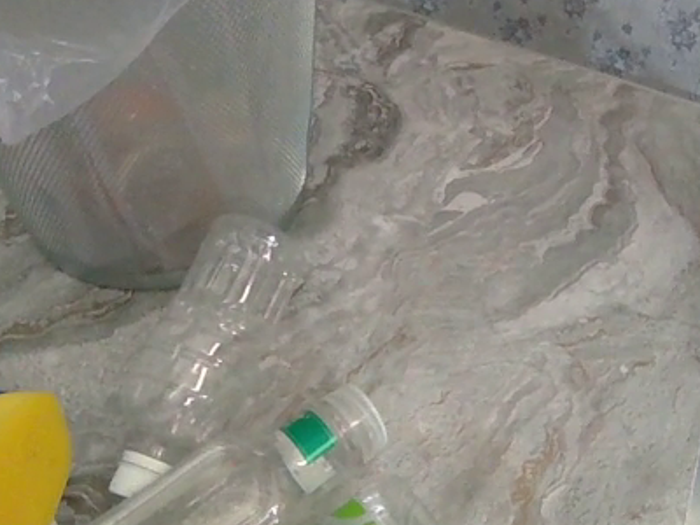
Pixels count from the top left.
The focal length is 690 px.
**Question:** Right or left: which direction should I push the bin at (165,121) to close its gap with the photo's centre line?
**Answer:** right

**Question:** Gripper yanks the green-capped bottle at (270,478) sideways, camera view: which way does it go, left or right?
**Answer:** right

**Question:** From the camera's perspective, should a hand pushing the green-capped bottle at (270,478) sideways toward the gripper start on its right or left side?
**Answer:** left

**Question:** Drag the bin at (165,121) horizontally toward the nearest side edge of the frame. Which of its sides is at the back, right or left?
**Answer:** right

